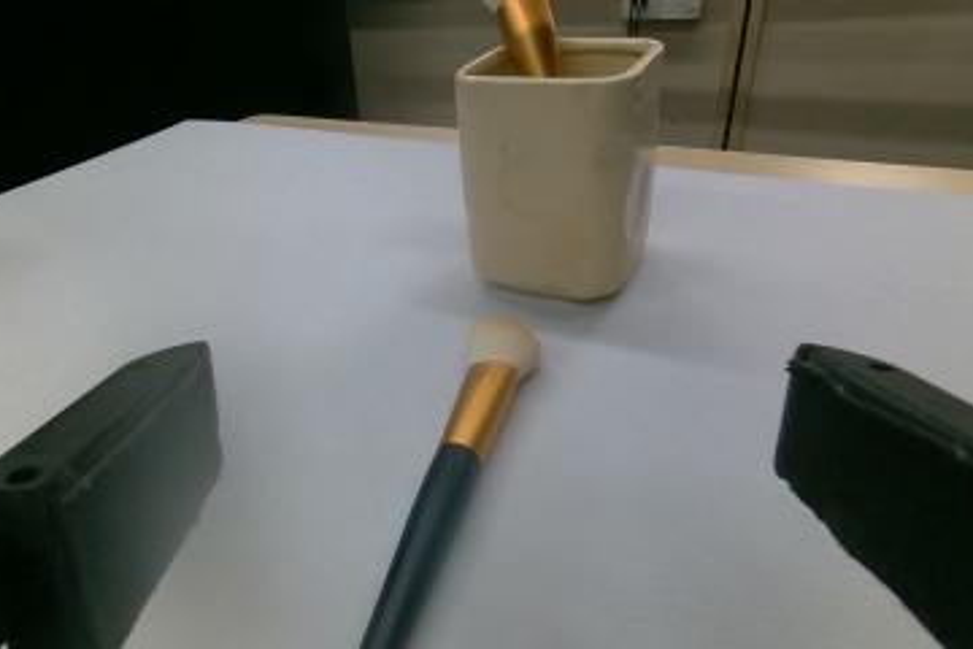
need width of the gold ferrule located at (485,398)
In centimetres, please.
2.0
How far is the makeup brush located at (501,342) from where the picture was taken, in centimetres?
24.5
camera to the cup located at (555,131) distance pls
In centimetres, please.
24.4
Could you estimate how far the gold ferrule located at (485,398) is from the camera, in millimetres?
225
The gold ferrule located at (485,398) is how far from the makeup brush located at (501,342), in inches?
1.2
